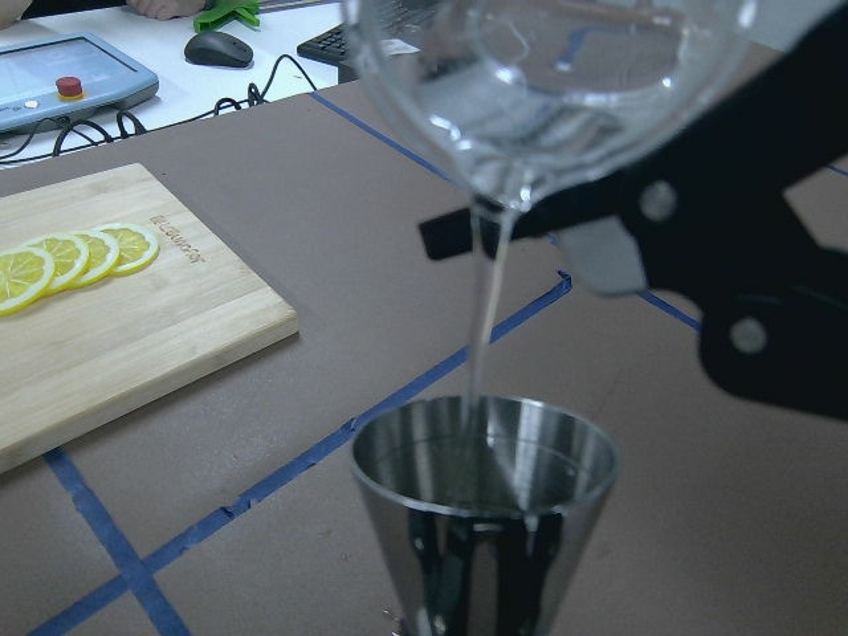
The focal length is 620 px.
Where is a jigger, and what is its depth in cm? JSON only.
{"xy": [490, 562], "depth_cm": 11.6}
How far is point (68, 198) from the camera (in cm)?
47.4
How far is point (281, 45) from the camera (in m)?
1.08
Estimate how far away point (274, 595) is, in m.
0.29
